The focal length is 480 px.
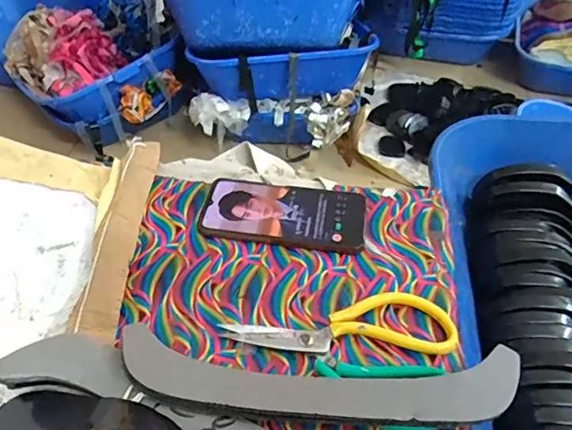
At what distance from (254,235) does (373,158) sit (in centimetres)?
116.2

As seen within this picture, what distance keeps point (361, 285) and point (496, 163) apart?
1.316 feet

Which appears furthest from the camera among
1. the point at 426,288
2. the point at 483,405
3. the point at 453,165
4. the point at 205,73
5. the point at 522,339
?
the point at 205,73

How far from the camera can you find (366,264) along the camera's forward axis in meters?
0.455

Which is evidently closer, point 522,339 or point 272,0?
point 522,339

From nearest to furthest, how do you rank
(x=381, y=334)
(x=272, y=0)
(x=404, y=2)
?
(x=381, y=334) → (x=272, y=0) → (x=404, y=2)

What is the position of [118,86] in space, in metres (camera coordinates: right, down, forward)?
(-0.539, -0.412, 1.552)

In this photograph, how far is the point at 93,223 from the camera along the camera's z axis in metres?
0.465

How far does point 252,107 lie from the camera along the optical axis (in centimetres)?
150.8

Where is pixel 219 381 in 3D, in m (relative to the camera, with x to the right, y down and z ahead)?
(-0.048, 0.120, 0.349)

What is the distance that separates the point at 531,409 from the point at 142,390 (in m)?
0.390

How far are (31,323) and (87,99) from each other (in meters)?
1.283

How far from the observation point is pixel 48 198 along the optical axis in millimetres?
485

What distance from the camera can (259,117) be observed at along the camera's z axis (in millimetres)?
1520

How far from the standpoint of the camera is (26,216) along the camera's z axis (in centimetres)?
47.0

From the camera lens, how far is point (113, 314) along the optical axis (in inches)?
16.05

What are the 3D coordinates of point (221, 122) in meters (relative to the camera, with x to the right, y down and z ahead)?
(-0.202, -0.289, 1.517)

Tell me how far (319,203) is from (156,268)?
0.173 metres

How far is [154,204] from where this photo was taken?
1.671 feet

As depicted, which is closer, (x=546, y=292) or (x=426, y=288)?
(x=426, y=288)

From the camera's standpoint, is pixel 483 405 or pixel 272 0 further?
pixel 272 0

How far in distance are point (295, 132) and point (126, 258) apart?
46.01 inches

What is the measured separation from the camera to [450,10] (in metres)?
1.837
